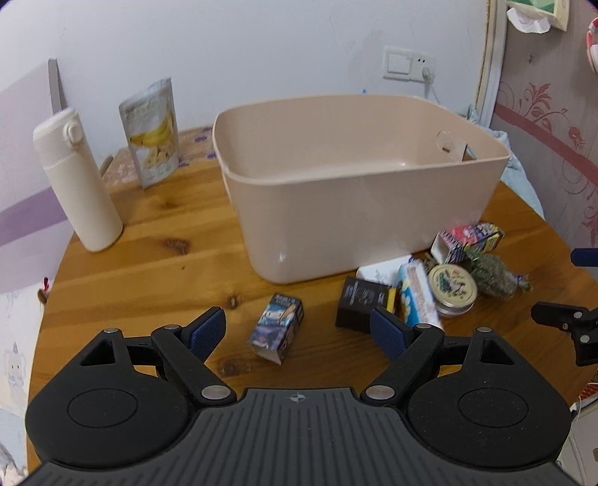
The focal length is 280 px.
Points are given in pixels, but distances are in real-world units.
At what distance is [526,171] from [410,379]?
92.6cm

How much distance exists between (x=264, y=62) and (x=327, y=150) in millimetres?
335

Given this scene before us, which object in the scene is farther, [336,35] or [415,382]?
[336,35]

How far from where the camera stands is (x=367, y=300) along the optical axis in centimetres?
21.0

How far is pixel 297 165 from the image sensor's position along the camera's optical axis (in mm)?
380

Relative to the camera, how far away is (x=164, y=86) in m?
0.360

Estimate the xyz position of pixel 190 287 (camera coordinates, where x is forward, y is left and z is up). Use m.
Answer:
(0.261, 0.106, -0.042)

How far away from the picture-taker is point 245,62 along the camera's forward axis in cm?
51.8

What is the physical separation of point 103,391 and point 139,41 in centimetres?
65.6

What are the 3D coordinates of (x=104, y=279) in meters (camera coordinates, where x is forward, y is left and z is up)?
(0.268, 0.227, -0.040)

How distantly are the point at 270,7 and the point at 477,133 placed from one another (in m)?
0.497

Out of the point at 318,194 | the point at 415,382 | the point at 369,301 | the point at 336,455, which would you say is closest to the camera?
the point at 336,455

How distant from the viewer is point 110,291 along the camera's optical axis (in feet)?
0.839

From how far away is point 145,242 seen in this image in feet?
1.015

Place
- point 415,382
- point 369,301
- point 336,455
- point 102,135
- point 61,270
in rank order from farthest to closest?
point 102,135, point 61,270, point 369,301, point 415,382, point 336,455

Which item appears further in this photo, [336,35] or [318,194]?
[336,35]

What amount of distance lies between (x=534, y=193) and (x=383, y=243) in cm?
63.4

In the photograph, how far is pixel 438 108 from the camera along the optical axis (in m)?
0.322

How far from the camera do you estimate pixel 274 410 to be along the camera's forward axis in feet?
0.178

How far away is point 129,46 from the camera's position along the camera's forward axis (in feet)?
1.314

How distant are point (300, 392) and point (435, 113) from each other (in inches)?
15.75

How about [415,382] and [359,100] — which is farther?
[359,100]

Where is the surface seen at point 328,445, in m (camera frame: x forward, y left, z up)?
(0.044, -0.006, -0.039)
